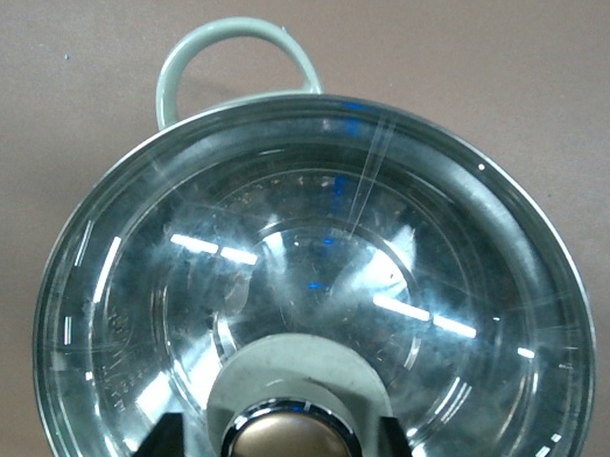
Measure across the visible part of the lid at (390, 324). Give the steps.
Physical size ≈ 23.3 cm
Endpoints: (35, 324), (590, 324)
Apparent size = 590 − 35 = 555 px
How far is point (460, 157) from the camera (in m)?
0.173
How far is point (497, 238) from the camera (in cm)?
18.8
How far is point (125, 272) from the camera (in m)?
0.207
